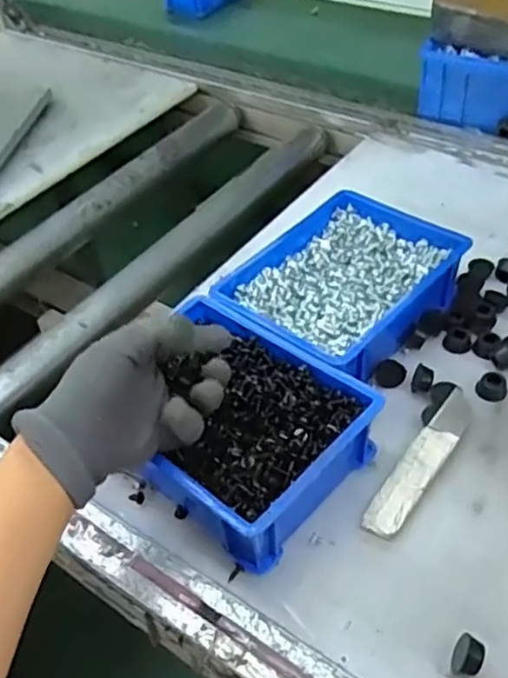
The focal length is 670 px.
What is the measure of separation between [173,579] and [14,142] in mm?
675

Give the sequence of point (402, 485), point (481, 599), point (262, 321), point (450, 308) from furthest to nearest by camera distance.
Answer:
point (450, 308)
point (262, 321)
point (402, 485)
point (481, 599)

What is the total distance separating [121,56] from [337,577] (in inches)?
36.51

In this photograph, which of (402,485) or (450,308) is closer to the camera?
(402,485)

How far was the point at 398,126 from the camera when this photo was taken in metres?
0.85

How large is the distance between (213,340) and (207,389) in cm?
4.5

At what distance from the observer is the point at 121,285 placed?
72.0 centimetres

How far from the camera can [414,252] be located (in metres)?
0.61

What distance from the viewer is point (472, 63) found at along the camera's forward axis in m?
0.79

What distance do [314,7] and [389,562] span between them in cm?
97.8

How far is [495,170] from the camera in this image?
2.523 feet

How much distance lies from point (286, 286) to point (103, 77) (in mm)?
610

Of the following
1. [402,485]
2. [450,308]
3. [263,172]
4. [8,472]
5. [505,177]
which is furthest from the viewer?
[263,172]

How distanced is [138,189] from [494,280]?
18.51 inches

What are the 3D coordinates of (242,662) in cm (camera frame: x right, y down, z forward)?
(-0.7, 20.5, 41.0)

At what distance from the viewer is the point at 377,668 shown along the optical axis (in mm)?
402

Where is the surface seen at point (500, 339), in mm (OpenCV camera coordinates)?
(209, 1, 569)

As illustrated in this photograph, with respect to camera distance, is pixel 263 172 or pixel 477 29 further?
pixel 263 172

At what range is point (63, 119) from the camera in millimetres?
962

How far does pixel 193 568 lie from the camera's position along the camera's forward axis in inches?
18.16

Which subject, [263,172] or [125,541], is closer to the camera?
[125,541]

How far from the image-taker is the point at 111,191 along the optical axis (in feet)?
2.81

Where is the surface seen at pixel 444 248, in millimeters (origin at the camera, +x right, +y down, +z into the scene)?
(170, -81, 604)
